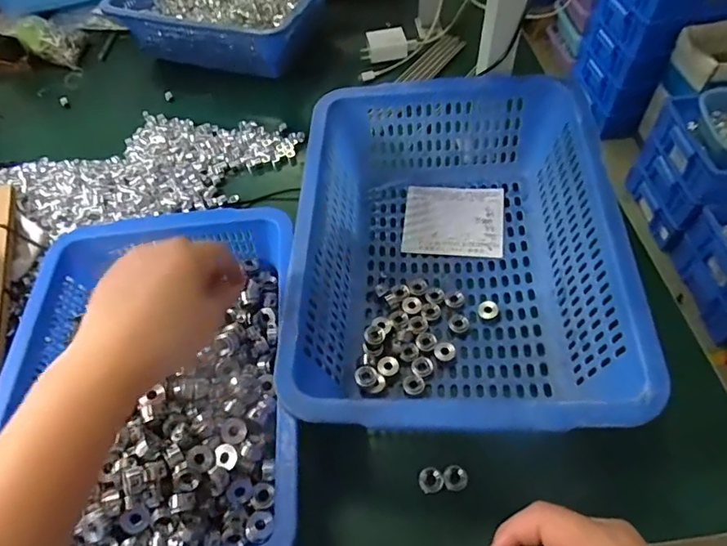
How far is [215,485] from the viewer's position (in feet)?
1.173

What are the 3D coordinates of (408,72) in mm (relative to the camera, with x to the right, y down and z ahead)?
(68, -300, 730)

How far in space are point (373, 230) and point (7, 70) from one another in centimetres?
70.2

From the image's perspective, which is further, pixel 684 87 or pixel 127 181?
pixel 684 87

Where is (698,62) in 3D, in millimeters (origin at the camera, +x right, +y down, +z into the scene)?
(1047, -658, 1525)

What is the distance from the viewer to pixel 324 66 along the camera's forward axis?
29.83 inches

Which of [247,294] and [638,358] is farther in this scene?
[247,294]

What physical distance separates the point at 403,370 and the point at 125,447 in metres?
0.241

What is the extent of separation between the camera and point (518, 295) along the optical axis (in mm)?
496

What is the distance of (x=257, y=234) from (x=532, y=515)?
1.093ft

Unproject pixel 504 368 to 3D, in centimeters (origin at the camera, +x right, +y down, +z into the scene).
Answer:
(13.2, 8.9, 45.6)

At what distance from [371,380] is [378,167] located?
10.11 inches

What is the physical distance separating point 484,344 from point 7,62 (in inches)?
34.33

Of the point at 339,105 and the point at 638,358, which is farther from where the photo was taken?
the point at 339,105

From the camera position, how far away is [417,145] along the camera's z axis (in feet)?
1.825

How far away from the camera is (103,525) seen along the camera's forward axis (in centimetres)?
34.7

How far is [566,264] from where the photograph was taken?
45.2cm

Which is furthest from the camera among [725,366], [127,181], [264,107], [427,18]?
[725,366]

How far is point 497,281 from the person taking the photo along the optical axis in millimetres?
512

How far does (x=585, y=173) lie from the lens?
0.443 metres

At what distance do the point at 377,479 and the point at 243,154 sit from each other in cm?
44.3

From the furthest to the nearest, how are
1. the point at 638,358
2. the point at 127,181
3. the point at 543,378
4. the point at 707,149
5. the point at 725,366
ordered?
the point at 707,149 > the point at 725,366 > the point at 127,181 > the point at 543,378 > the point at 638,358

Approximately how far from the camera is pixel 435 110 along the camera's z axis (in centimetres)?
52.8
